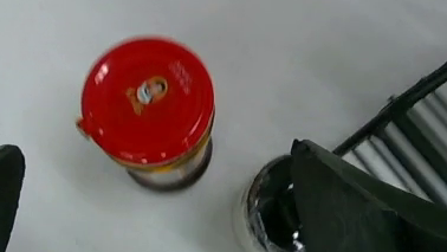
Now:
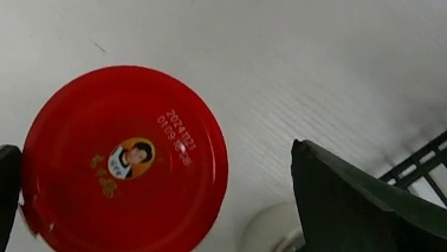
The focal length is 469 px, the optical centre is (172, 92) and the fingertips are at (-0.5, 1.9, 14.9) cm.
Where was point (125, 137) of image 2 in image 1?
[148, 77]
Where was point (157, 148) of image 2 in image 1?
[169, 83]
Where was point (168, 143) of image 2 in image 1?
[176, 80]
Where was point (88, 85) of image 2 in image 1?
[122, 48]
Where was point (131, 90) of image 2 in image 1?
[151, 49]
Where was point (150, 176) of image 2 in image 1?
[165, 101]
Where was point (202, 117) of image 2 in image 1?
[198, 66]
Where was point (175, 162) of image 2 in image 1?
[180, 92]
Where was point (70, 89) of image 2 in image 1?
[110, 50]
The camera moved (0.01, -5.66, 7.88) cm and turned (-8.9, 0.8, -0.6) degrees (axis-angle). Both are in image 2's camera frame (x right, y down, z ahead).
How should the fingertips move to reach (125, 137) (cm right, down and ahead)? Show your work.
Match in image 1: (148, 77)
Lens distortion: small
Without the rotation = (148, 77) rotated by (8.9, -0.8, 0.6) degrees = (141, 3)
Shift in y = 3 - 137 = -134 px
Pixels from centre = 3 - 92 = -89 px
Depth = (focal length · move down - pixels from centre · move ahead) / shift = (469 · (-5.66) - (-89) · 7.88) / (-134) = (-2654.54 - (-701.32)) / (-134) = -1953.22 / (-134) = 14.6 cm
Right of the camera = (x - centre x) · depth / focal length = (125 - 172) · 14.6 / 469 = -1.5 cm
Down from the camera = (y - centre y) · depth / focal length = (137 - 92) · 14.6 / 469 = 1.4 cm
From the fingertips = (right, down, depth) - fingertips = (-1.5, 1.4, 14.6) - (-0.5, 1.9, 14.9) = (-1.0, -0.5, -0.3) cm
Between the fingers? yes
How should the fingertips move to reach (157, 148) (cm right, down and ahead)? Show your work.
Match in image 1: (169, 83)
Lens distortion: small
Without the rotation = (169, 83) rotated by (8.9, -0.8, 0.6) degrees = (163, 9)
Shift in y = 9 - 148 = -139 px
Pixels from centre = 9 - 92 = -83 px
Depth = (focal length · move down - pixels from centre · move ahead) / shift = (469 · (-5.66) - (-83) · 7.88) / (-139) = (-2654.54 - (-654.04)) / (-139) = -2000.5 / (-139) = 14.4 cm
Right of the camera = (x - centre x) · depth / focal length = (157 - 172) · 14.4 / 469 = -0.5 cm
Down from the camera = (y - centre y) · depth / focal length = (148 - 92) · 14.4 / 469 = 1.7 cm
From the fingertips = (right, down, depth) - fingertips = (-0.5, 1.7, 14.4) - (-0.5, 1.9, 14.9) = (0.0, -0.2, -0.5) cm
Between the fingers? yes
